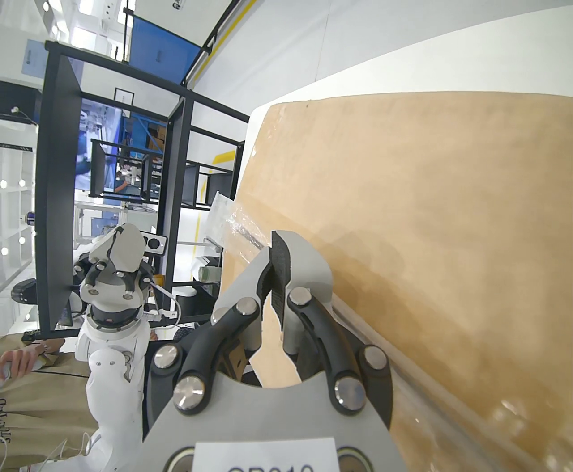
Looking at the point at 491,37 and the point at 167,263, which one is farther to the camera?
the point at 167,263

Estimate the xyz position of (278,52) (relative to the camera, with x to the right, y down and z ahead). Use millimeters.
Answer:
(9, -1422, 1580)

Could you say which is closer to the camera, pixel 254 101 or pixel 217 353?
pixel 217 353

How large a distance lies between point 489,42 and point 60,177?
39.31 inches

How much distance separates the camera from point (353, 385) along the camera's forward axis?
0.207 ft

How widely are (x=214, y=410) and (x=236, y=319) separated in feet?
0.086

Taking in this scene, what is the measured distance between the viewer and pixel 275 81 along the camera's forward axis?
1578 millimetres

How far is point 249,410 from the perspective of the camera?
6.2 centimetres

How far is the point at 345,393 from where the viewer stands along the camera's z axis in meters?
0.062

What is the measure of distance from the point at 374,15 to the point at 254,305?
1495 mm

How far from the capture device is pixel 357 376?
0.065 m

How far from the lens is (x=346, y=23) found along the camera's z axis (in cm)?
108.9

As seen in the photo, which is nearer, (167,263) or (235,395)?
(235,395)

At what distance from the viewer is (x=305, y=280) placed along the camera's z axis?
0.284 feet

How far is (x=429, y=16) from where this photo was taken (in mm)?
752

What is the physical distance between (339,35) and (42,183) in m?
1.498

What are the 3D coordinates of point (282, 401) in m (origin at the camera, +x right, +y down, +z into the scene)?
(0.002, 0.048, 0.063)
